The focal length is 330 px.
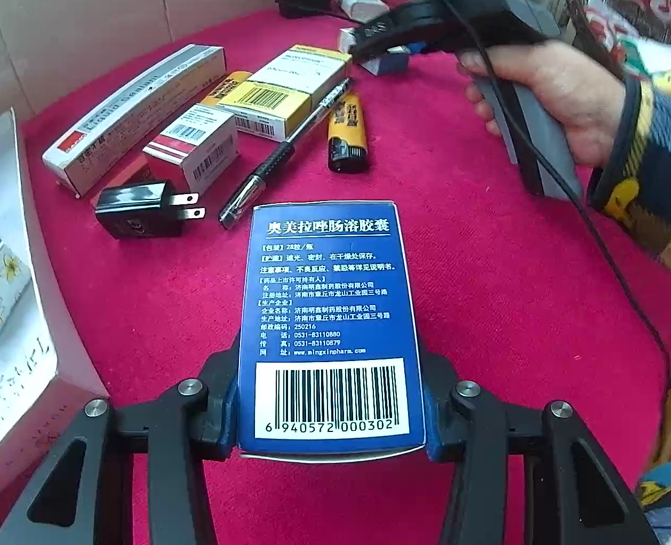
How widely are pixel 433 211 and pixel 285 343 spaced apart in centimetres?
12.6

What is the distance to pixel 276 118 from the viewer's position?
18.0 centimetres

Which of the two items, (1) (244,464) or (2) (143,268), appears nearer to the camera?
(1) (244,464)

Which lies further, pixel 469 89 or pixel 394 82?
pixel 394 82

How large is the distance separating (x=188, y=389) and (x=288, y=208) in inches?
2.57

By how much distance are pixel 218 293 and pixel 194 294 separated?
0.040ft

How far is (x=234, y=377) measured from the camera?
8.7cm

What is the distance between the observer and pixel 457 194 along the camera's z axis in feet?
0.614

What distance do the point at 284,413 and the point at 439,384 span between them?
0.043 m

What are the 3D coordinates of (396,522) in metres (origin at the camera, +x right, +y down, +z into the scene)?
(0.025, 0.101, 0.102)

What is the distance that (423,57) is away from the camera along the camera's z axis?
0.286 meters

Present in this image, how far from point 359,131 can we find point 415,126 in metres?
0.055

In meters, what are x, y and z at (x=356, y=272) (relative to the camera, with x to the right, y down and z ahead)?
(0.006, 0.000, 0.098)

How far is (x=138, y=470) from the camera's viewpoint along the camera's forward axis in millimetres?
101

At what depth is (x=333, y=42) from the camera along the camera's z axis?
0.947ft

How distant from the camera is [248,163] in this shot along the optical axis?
18.6 centimetres

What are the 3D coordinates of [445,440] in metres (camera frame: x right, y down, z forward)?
(0.027, 0.041, 0.069)

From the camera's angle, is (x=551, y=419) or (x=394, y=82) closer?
(x=551, y=419)

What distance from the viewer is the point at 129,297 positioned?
138 millimetres

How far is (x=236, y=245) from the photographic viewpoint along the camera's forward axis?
0.518ft

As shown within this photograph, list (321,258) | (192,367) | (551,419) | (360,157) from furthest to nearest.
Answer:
(360,157), (192,367), (321,258), (551,419)

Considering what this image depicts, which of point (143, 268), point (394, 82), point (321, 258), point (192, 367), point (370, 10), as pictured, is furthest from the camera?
point (370, 10)

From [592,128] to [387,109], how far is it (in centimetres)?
15.1
